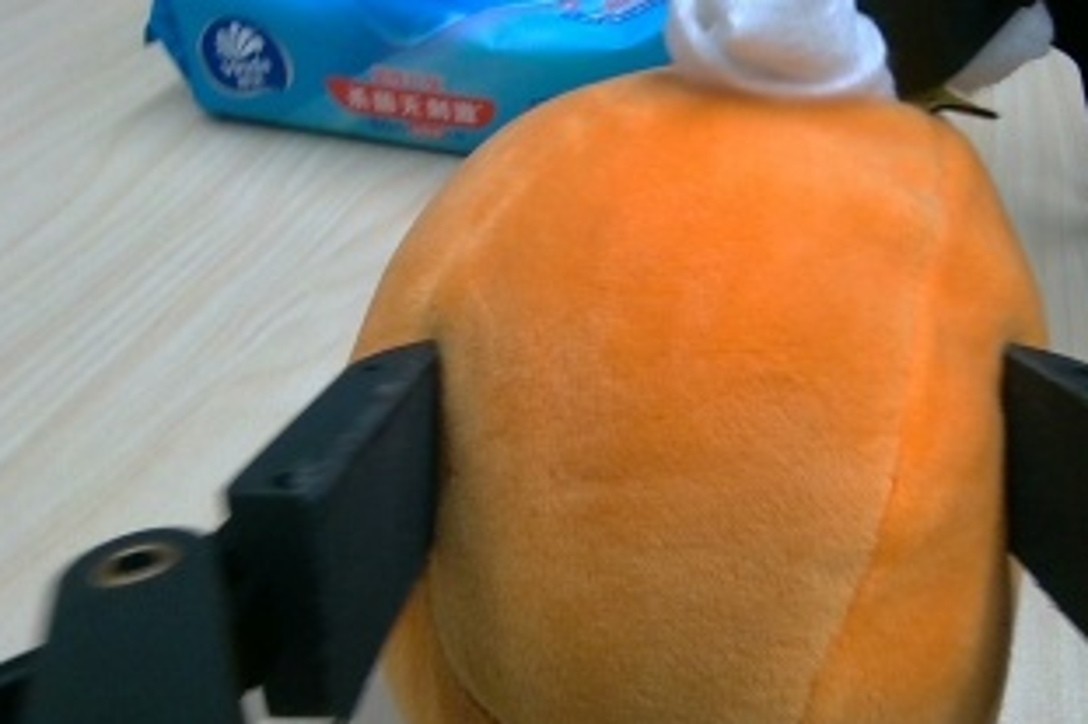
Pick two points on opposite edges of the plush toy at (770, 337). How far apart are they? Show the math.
Actual span: about 8.4 cm
Edges: (362, 337), (1040, 337)
Apparent span = 1040 - 362 = 678 px
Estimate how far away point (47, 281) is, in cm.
23.2
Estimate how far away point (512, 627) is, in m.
0.074
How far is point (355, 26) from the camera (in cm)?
25.3
